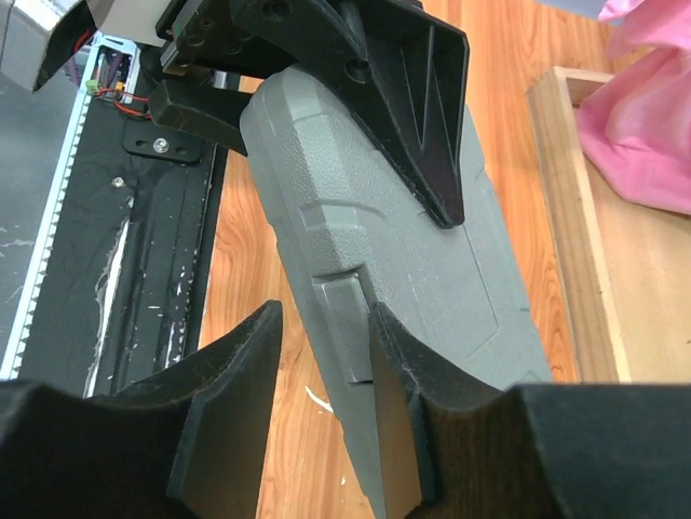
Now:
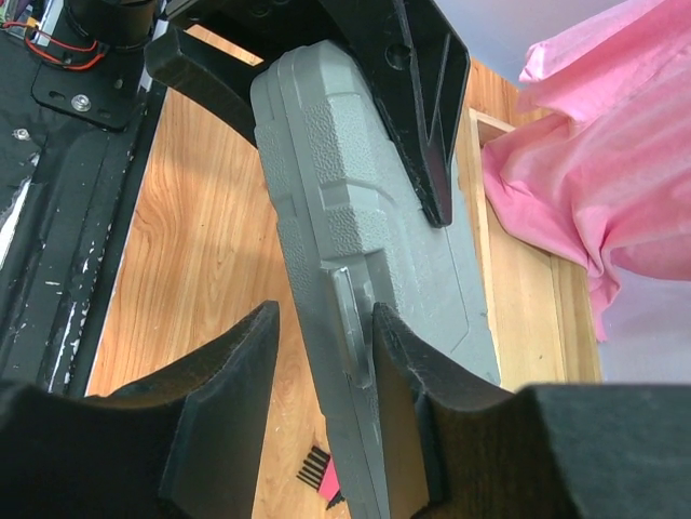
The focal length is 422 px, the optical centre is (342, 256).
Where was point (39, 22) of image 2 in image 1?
[125, 84]
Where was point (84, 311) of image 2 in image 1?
[181, 330]
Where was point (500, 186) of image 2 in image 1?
[607, 147]
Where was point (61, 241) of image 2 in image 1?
[157, 269]
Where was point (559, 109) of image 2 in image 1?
[662, 42]
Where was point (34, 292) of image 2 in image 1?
[140, 316]
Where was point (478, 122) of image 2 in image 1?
[568, 80]
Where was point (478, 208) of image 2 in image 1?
[578, 177]
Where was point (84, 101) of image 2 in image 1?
[163, 143]
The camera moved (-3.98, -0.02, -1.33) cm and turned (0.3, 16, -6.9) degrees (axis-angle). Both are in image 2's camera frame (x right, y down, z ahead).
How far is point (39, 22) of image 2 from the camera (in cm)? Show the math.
Same point in image 1: (125, 84)
Lens distortion: small
With the camera's turn undone = (125, 84) rotated by (-0.3, -16, 6.9) degrees = (-23, 13)
Parallax in x = -23 - 39 = -62 px
Pixels from centre = -23 - 342 = -365 px
Depth = (focal length × move right - pixels from centre × move ahead) / parallax = (422 × (-3.98) - (-365) × (-1.33)) / (-62) = (-1679.56 - 485.45) / (-62) = -2165.01 / (-62) = 34.9 cm
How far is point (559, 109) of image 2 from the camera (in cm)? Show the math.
Same point in image 1: (662, 42)
Lens distortion: small
With the camera's turn undone = (662, 42) rotated by (-0.3, -16, 6.9) degrees = (524, 104)
Parallax in x = 524 - 559 = -35 px
Pixels from centre = 524 - 342 = 182 px
Depth = (focal length × move right - pixels from centre × move ahead) / parallax = (422 × (-3.98) - 182 × (-1.33)) / (-35) = (-1679.56 - (-242.06)) / (-35) = -1437.5 / (-35) = 41.1 cm
